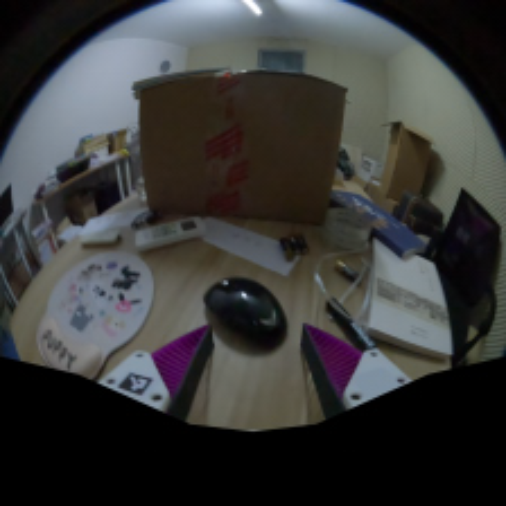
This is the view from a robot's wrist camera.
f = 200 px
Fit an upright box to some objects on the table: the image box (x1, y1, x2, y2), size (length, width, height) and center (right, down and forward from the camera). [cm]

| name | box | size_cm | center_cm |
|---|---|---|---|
| black computer mouse | [203, 278, 287, 346] | [9.5, 5.4, 3.4] | [-0.8, 6.4, 21.2] |

